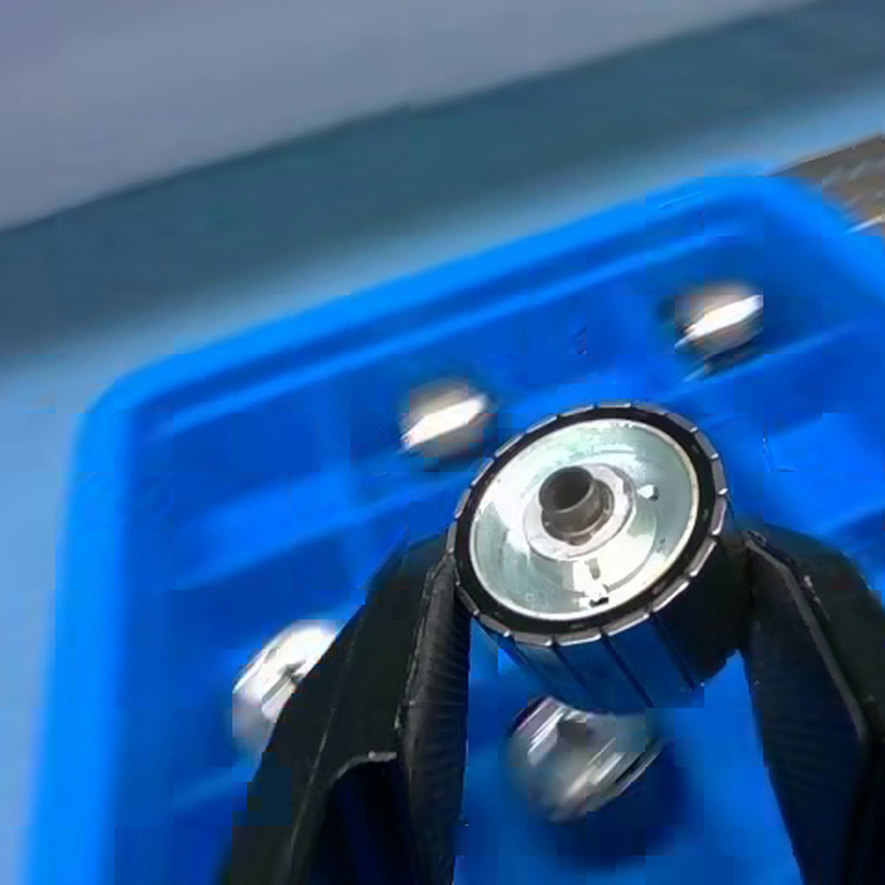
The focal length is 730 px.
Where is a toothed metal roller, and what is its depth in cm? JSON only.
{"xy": [594, 544], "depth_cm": 9.3}
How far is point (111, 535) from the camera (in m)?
0.16
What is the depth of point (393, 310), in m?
0.20
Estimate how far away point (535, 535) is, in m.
0.10
